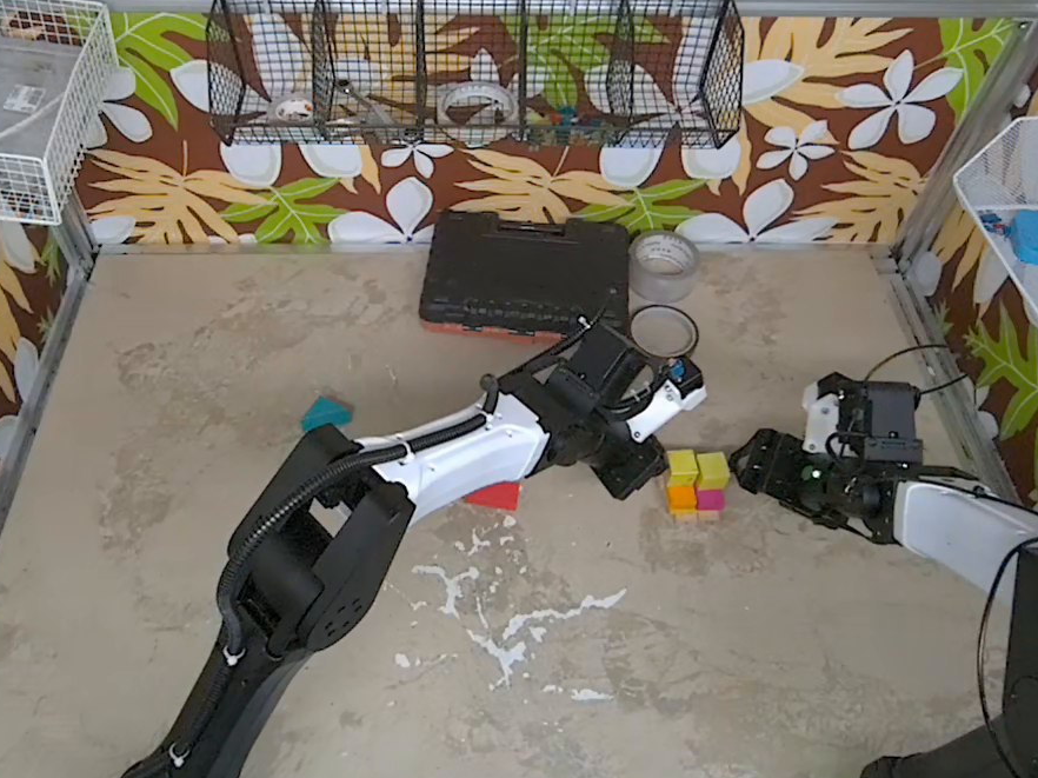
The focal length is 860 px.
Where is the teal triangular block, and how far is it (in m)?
(323, 411), 1.036 m
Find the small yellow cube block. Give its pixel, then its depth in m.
(713, 474), 0.928 m
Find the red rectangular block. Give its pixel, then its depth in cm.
(505, 496), 98.6 cm
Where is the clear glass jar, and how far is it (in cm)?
(661, 266), 120.2 cm
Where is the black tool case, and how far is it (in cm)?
(490, 274), 114.9 cm
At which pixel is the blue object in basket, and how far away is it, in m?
(1037, 235), 0.873 m
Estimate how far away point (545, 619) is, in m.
0.899
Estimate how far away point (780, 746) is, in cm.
82.2
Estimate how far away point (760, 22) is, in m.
0.995
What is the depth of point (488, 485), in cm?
67.8
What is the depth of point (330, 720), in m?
0.836
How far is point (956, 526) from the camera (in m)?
0.607
